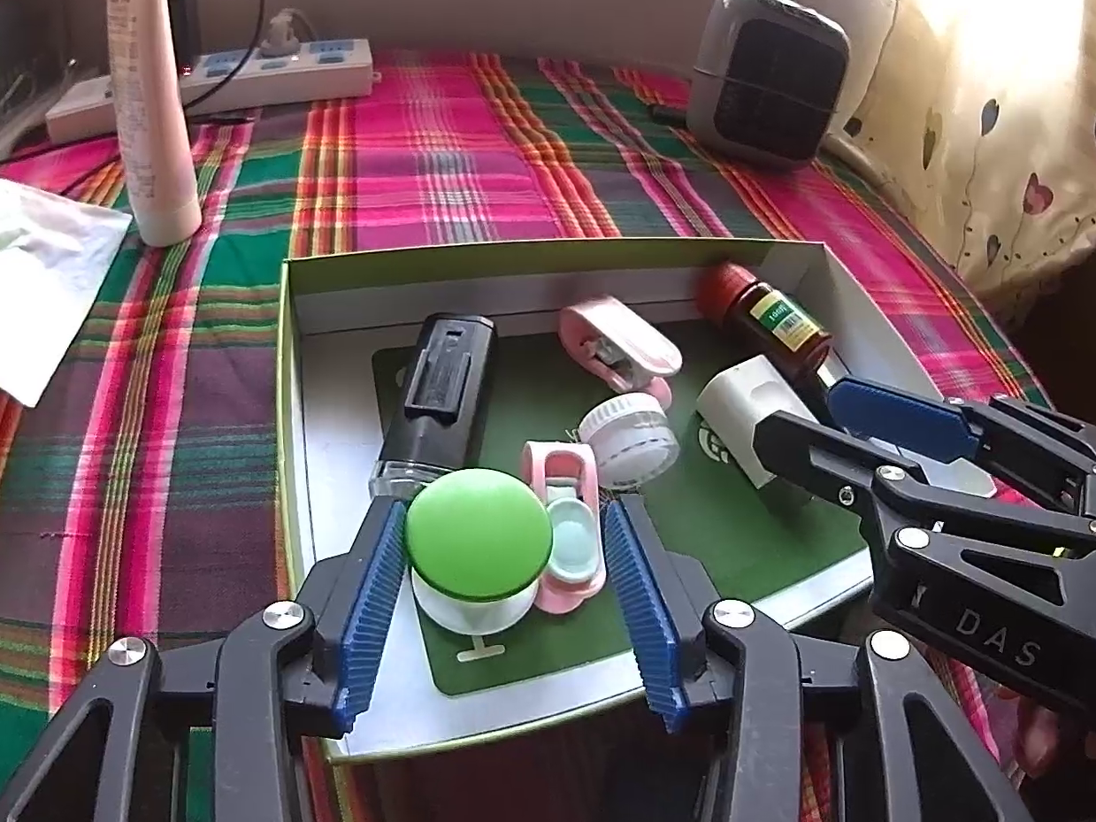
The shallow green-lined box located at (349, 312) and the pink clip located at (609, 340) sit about 9 cm from each other.
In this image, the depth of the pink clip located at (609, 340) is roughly 18 cm.
